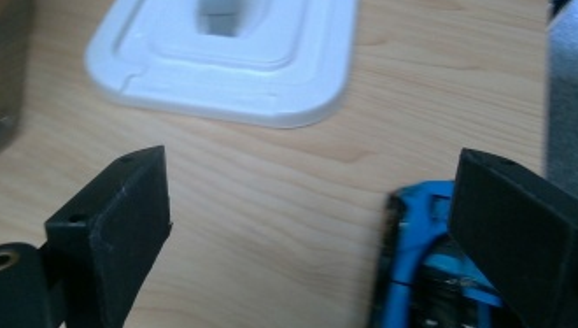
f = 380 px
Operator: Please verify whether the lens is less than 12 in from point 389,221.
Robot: yes
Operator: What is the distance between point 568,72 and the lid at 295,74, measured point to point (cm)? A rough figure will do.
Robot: Roughly 123 cm in a straight line.
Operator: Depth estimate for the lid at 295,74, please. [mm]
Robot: About 236 mm from the camera.
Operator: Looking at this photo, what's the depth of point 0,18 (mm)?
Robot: I'd say 261 mm.
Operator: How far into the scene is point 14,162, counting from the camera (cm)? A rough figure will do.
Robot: Its depth is about 20 cm.
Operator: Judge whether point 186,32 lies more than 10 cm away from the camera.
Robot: yes
